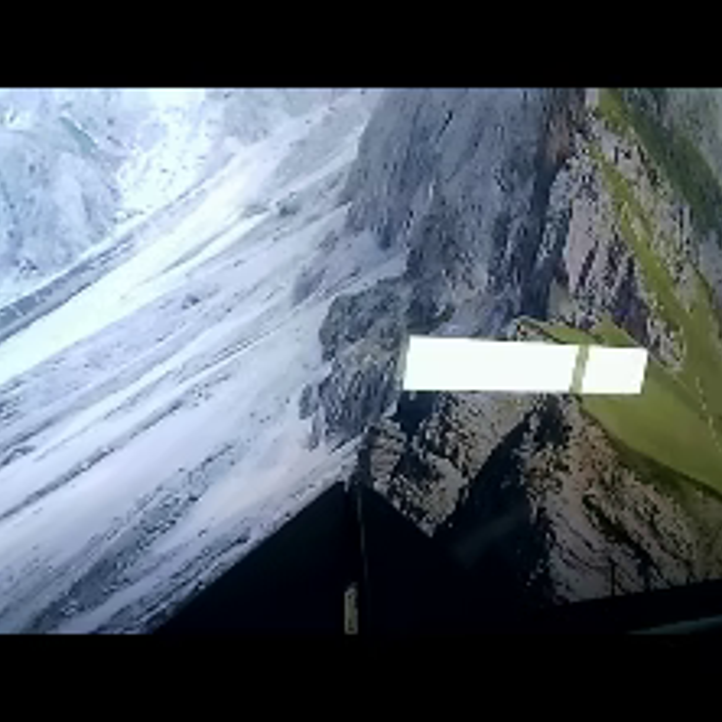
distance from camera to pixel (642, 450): 26 inches
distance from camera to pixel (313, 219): 19 inches
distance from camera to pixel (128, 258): 17 inches
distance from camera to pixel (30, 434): 16 inches
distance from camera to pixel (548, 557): 25 inches
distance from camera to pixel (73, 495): 17 inches
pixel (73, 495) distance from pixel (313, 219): 8 inches
